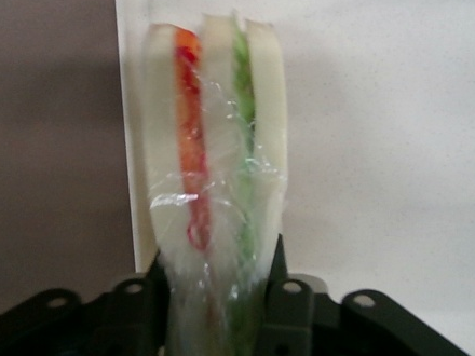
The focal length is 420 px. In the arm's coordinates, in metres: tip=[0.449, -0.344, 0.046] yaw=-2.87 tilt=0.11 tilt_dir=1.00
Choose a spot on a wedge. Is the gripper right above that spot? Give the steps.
Wedge: pixel (216, 181)
Where the gripper would land: (225, 255)
Error right in the picture ≈ 0.002 m
Error up in the picture ≈ 0.041 m
Picture right, in the arm's axes = (cos(yaw), sin(yaw)) = (cos(-2.87), sin(-2.87)) = (-0.963, -0.268)
Picture up, in the arm's axes = (-sin(yaw), cos(yaw)) = (0.268, -0.963)
Move = error right × picture right + error up × picture up = 0.002 × (-0.963, -0.268) + 0.041 × (0.268, -0.963) = (0.009, -0.040) m
Goal = tip + move = (0.449, -0.344) + (0.009, -0.040) = (0.458, -0.384) m
Distance to move = √(0.009² + (-0.040)²) = 0.041 m
Lined up (within 0.02 m)? 0.041 ≥ 0.02, so no
